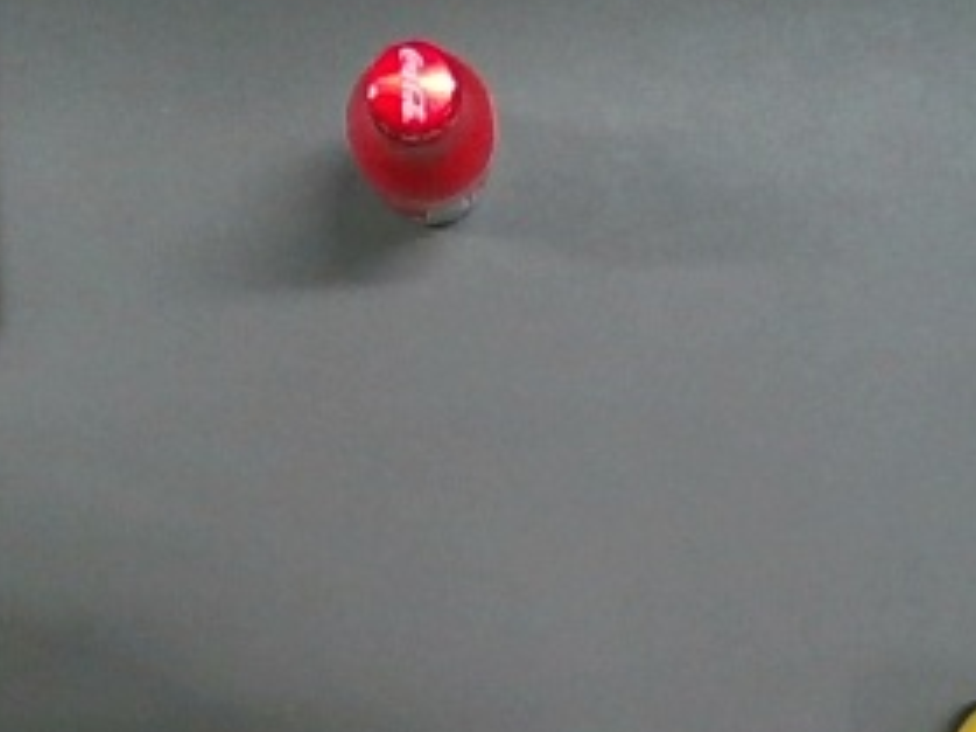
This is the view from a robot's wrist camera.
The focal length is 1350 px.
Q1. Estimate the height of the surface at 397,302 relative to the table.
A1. ~0.0 inches

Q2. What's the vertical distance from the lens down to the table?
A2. ~23.7 inches

